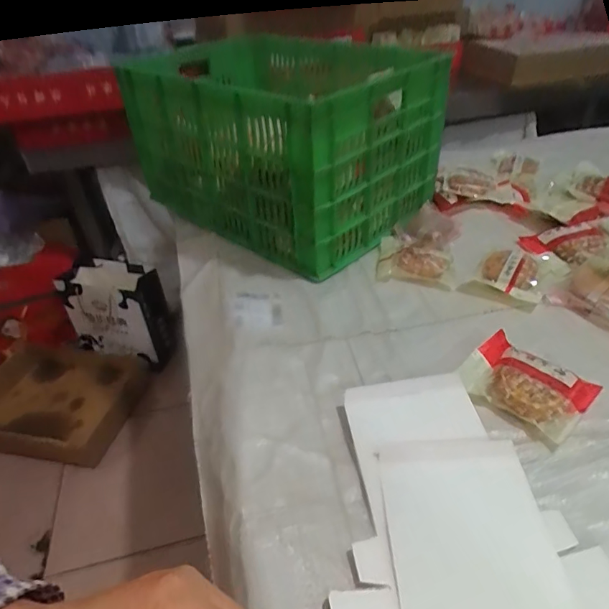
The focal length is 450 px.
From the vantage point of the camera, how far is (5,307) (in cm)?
132.7

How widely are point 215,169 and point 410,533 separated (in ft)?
1.841

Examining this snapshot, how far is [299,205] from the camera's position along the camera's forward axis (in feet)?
1.920

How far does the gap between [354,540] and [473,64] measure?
1267mm

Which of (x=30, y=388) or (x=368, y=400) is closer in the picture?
(x=368, y=400)

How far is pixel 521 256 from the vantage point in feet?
2.045

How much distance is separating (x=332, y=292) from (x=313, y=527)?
1.058 feet

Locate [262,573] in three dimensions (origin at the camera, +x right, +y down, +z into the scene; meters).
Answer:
(-0.031, 0.201, 0.338)

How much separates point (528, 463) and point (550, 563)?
85 mm

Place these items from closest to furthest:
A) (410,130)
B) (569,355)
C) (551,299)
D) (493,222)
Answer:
(569,355), (551,299), (410,130), (493,222)

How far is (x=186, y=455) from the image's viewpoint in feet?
4.420

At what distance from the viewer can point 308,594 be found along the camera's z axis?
32.9 centimetres

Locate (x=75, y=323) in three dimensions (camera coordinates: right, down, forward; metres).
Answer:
(-0.674, 0.056, 1.338)

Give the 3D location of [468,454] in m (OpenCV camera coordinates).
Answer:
(0.149, 0.136, 0.412)

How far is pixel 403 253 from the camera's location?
0.636 m

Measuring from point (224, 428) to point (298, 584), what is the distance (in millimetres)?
167

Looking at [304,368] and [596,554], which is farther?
[304,368]

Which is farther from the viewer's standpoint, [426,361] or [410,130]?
[410,130]

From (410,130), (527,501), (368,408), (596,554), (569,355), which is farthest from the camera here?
(410,130)

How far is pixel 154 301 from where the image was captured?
1339mm

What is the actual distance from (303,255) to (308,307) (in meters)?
0.105

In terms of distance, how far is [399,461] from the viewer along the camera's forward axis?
1.357ft

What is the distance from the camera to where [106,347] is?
137.4 centimetres
